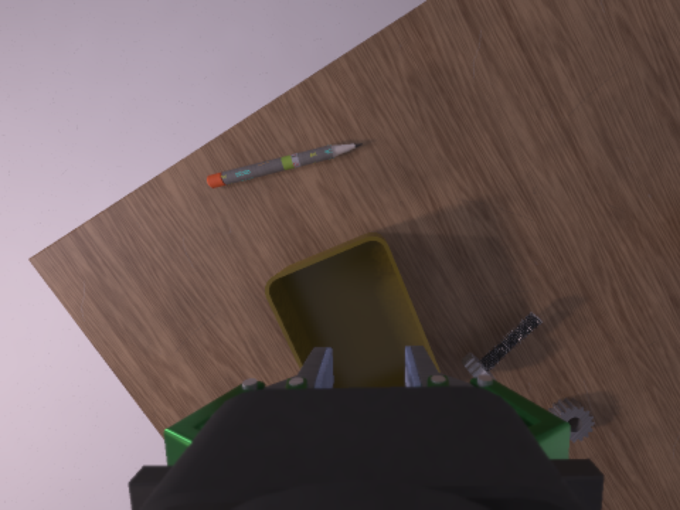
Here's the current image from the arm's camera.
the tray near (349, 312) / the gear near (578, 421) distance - 20.7 centimetres.
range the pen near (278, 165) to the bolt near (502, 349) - 21.5 centimetres.
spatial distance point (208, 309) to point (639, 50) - 37.6 centimetres.
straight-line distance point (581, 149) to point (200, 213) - 29.2 centimetres.
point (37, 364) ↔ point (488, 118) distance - 133.6 centimetres.
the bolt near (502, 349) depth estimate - 24.3 centimetres.
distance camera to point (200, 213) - 27.0 centimetres.
